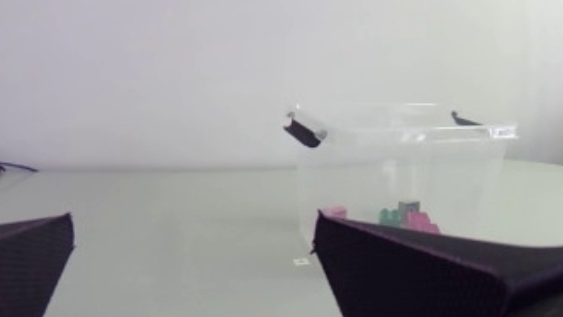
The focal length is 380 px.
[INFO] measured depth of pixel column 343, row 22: 79.9cm
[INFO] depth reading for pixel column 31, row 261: 7.6cm
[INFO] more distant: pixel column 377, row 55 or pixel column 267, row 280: pixel column 377, row 55
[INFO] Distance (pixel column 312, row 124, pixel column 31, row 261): 37.2cm
